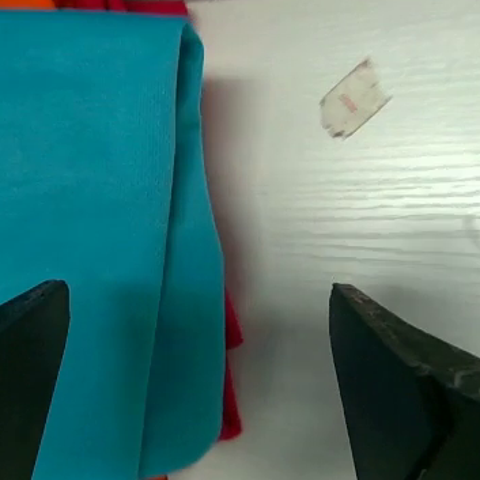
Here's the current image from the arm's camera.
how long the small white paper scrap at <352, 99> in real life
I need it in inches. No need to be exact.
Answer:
Approx. 1 inch.
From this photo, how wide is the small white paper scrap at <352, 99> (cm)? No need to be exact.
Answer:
Approx. 2 centimeters.
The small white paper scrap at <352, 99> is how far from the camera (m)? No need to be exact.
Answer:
Approx. 0.22 meters.
